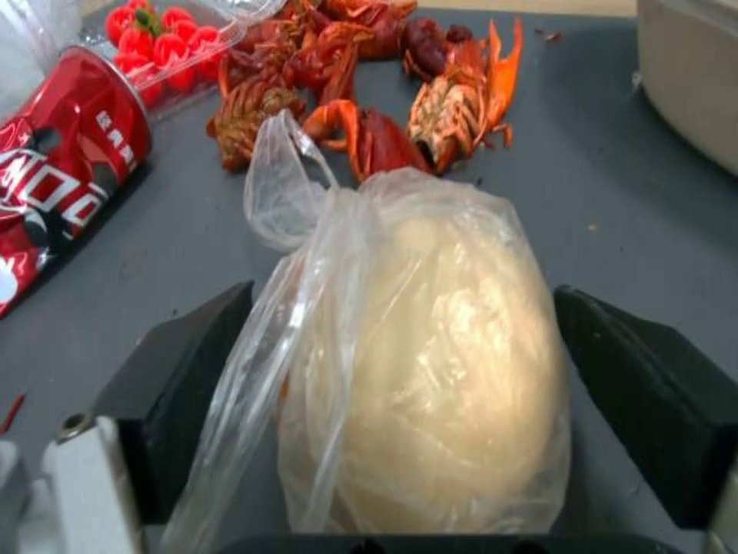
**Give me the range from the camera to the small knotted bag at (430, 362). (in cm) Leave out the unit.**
8.0

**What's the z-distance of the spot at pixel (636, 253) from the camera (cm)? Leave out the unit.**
15.3

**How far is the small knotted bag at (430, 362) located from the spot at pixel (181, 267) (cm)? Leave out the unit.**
14.1

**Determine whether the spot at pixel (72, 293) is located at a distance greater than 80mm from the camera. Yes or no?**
Yes

